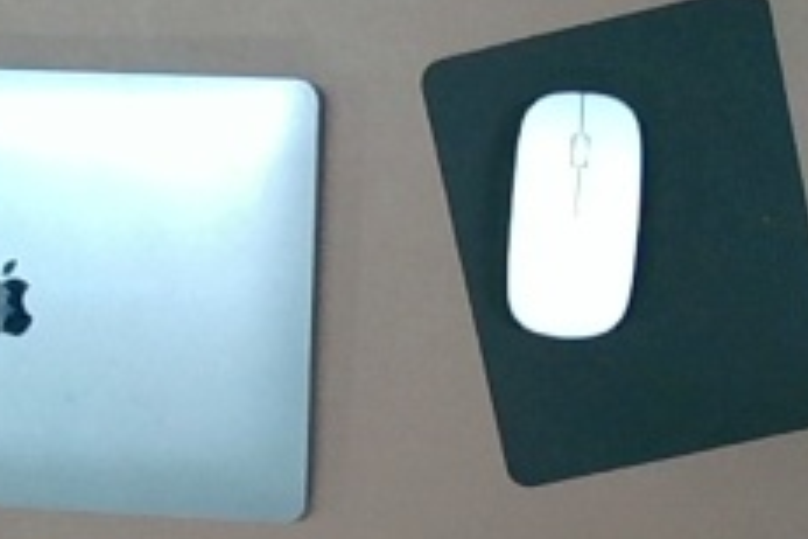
The distance between the lens and the mouse at pixel (578, 162) is 62.0 cm.
The object referred to as the mouse at pixel (578, 162) is roughly 11.3 cm long.
The breadth of the mouse at pixel (578, 162) is about 5.8 cm.
